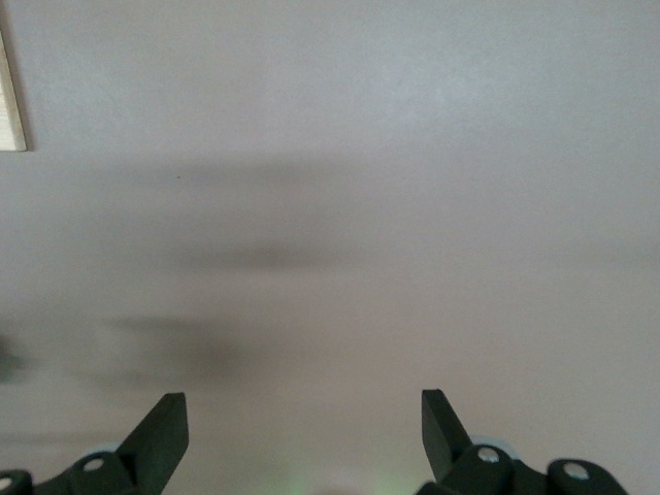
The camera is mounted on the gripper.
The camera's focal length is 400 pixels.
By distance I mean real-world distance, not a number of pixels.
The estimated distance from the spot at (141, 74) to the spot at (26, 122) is 15.8 centimetres.
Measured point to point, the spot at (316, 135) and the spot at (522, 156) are 24.5 centimetres apart.
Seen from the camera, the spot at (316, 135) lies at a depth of 47.1 centimetres.
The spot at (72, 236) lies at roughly 52.2 centimetres from the camera.
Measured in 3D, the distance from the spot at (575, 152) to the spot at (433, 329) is 28.0 centimetres.
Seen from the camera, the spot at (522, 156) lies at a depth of 46.8 centimetres.
